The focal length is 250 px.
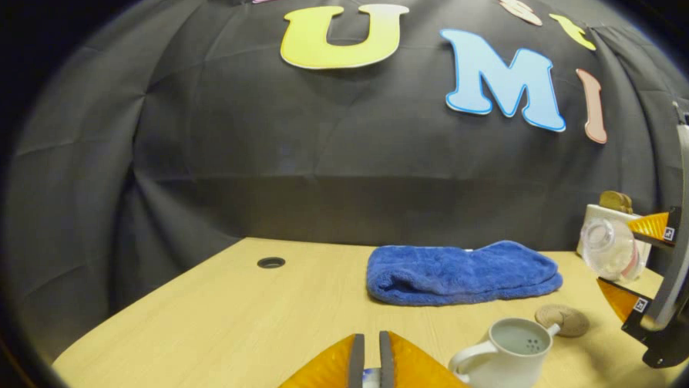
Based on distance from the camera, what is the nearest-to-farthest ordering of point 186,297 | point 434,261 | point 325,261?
1. point 186,297
2. point 434,261
3. point 325,261

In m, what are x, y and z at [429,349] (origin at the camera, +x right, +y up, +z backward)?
(0.092, -0.192, -0.209)

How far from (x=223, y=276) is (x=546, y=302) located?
0.577 metres

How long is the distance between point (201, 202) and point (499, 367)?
0.713 meters

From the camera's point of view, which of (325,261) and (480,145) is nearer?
(325,261)

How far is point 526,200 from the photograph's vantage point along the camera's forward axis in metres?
0.521

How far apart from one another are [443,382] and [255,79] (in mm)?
704

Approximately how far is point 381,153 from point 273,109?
29.3 cm

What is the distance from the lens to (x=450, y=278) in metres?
0.339

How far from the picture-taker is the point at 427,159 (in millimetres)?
552

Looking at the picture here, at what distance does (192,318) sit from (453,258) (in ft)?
1.435

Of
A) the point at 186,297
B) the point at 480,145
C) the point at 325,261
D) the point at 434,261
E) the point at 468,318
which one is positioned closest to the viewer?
the point at 468,318

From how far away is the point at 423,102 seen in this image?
0.546 meters

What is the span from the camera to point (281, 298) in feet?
1.084

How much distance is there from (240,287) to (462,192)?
52.9cm

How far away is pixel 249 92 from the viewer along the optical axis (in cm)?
55.4

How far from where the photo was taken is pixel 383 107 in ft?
1.828

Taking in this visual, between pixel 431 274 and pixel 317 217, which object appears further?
pixel 317 217

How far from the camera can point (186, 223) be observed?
1.942 ft

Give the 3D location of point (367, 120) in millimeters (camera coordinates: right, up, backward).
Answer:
(50, 199, -563)

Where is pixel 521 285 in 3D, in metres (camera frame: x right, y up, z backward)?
(0.292, -0.162, -0.303)

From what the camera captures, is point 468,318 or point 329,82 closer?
point 468,318

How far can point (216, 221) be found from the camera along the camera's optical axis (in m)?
0.615
